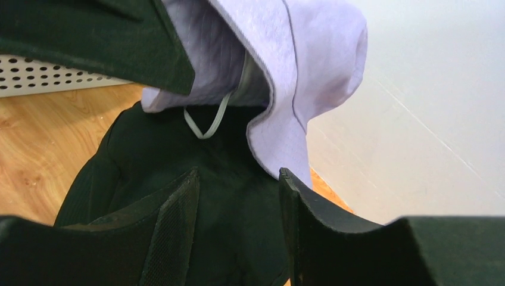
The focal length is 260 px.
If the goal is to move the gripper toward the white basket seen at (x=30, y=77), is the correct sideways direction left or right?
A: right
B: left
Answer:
B
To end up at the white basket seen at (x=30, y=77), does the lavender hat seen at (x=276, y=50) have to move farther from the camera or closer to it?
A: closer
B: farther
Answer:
B
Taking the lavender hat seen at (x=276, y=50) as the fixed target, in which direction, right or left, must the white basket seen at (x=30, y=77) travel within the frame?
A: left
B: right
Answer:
B
